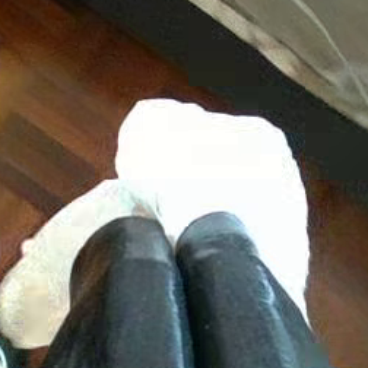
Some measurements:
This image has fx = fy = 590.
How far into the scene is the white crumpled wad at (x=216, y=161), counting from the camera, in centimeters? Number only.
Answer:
11.3
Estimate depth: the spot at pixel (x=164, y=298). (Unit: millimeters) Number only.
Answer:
65
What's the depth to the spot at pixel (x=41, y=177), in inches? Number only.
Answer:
26.1
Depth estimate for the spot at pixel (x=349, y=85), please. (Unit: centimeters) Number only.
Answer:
45.8
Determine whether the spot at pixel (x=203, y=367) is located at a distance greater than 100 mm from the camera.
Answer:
No
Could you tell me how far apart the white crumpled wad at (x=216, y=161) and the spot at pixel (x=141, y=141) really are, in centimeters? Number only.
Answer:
1.6
